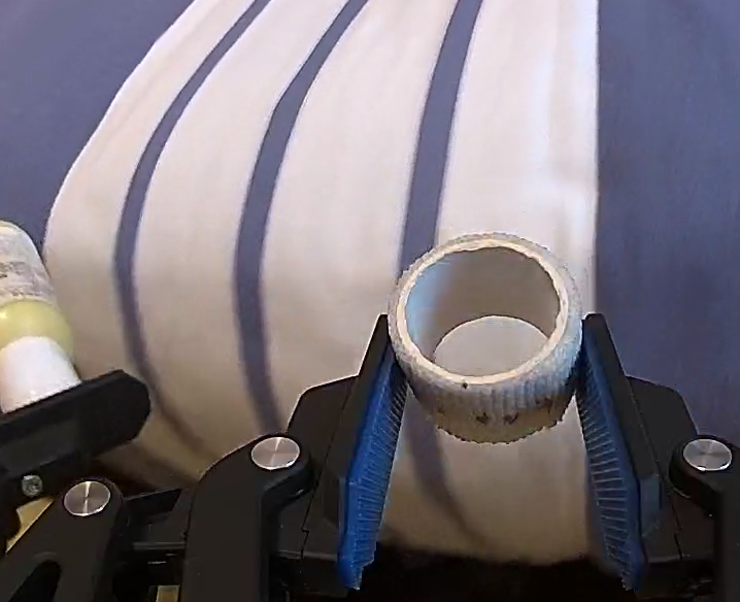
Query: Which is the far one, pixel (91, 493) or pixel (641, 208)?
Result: pixel (641, 208)
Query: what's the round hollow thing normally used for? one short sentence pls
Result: it looks like a roll of tape, which is used for sticking or wrapping things.
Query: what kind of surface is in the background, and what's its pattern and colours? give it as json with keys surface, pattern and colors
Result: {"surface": "fabric", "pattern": "stripes", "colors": ["white", "blue"]}
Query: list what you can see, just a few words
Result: white tape roll, part of a bottle, striped fabric, black and blue gripper
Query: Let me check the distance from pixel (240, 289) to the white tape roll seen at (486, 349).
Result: 91 mm
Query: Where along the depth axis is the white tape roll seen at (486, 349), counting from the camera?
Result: 127 mm
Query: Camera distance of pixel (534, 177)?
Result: 166 mm
